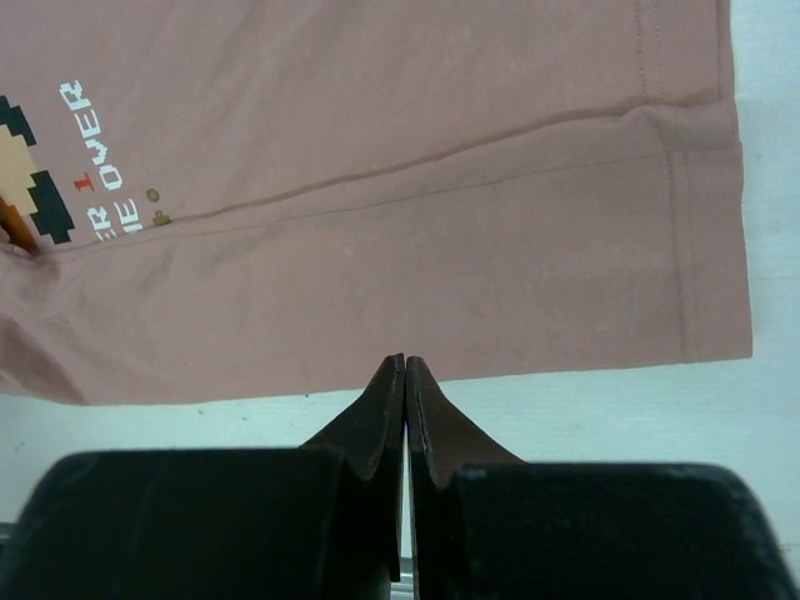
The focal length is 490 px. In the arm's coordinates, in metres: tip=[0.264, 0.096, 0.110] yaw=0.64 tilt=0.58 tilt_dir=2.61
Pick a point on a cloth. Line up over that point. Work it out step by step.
Cloth: pixel (263, 199)
Where the gripper would land: (457, 277)
Error right in the picture ≈ -0.100 m
Error up in the picture ≈ 0.035 m
Picture right, in the arm's axes = (cos(yaw), sin(yaw)) = (cos(0.64), sin(0.64)) = (0.802, 0.597)
Picture up, in the arm's axes = (-sin(yaw), cos(yaw)) = (-0.597, 0.802)
Move = error right * picture right + error up * picture up = -0.100 * (0.802, 0.597) + 0.035 * (-0.597, 0.802) = (-0.101, -0.032) m
Goal = tip + move = (0.264, 0.096) + (-0.101, -0.032) = (0.163, 0.064) m
Distance to move = sqrt((-0.101)^2 + (-0.032)^2) = 0.106 m
Lined up before moving (within 0.02 m)? 0.106 >= 0.02, so no
